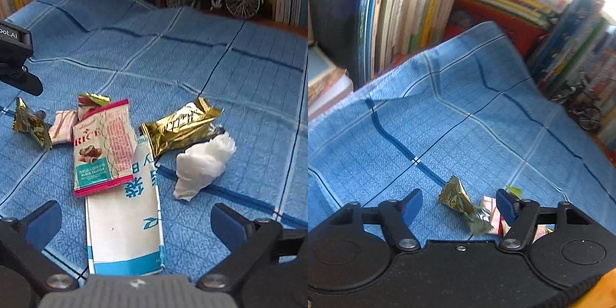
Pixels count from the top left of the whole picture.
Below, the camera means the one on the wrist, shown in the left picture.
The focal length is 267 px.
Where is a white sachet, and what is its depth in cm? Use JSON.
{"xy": [124, 227], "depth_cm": 18.9}
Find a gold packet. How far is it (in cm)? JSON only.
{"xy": [181, 125], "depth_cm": 22.5}
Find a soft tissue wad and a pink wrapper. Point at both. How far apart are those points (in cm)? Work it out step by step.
Soft tissue wad: at (202, 164), depth ≈ 19.1 cm
Pink wrapper: at (103, 145), depth ≈ 22.4 cm
Offset across the image ≈ 7.7 cm
Depth offset = 22.4 − 19.1 = 3.3 cm
Total distance = √(offset across the image² + depth offset²) = √(7.7² + 3.3²) = 8.4 cm
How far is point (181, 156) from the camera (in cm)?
20.1
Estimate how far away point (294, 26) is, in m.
0.380
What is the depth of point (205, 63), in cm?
31.4
